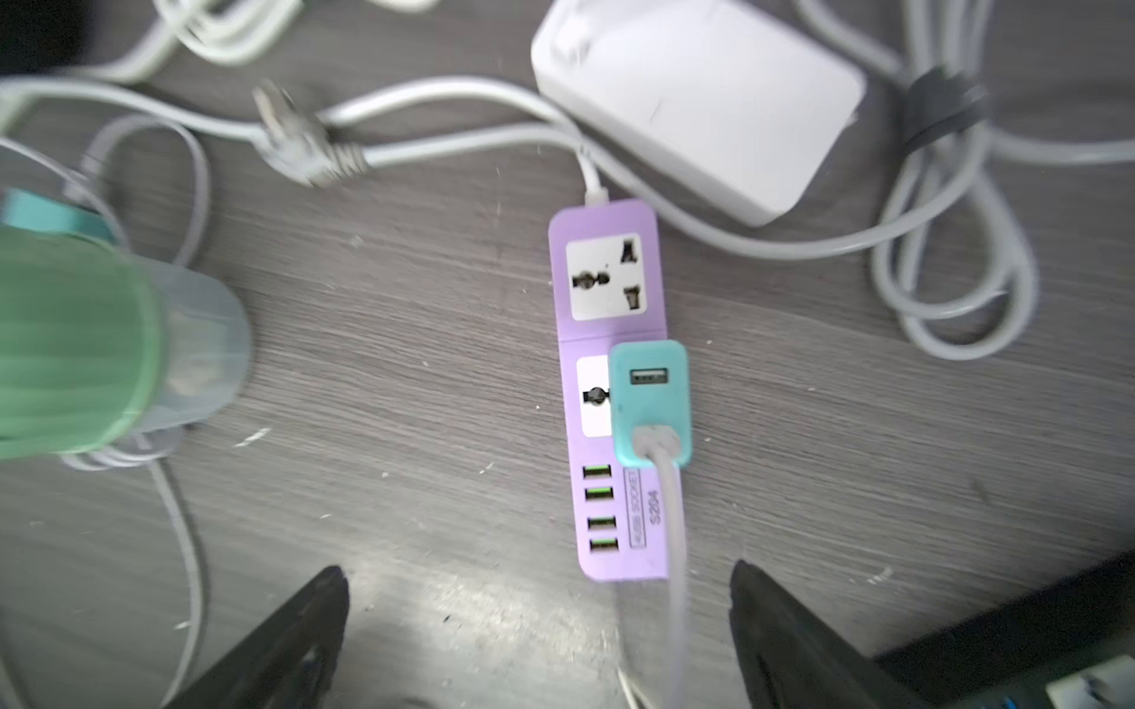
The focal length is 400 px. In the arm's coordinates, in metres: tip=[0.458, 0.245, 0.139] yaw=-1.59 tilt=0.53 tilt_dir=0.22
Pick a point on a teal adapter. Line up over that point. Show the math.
Teal adapter: pixel (651, 399)
Spot straight below the gripper: (575, 489)
Offset right in the image ≈ 0.029 m
Offset up in the image ≈ 0.040 m
Image right, in the arm's axes = (cos(yaw), sin(yaw)) = (cos(-1.59), sin(-1.59)) = (-0.019, -1.000)
Image up, in the arm's axes = (-sin(yaw), cos(yaw)) = (1.000, -0.019)
Move = offset right × image right + offset up × image up = 0.029 × (-0.019, -1.000) + 0.040 × (1.000, -0.019) = (0.039, -0.030) m
Target = tip + move = (0.458, 0.245) + (0.039, -0.030) = (0.497, 0.215) m
Length of the move = √(0.039² + (-0.030)²) = 0.049 m
Lined up to begin with (within 0.02 m)? 0.049 ≥ 0.02, so no
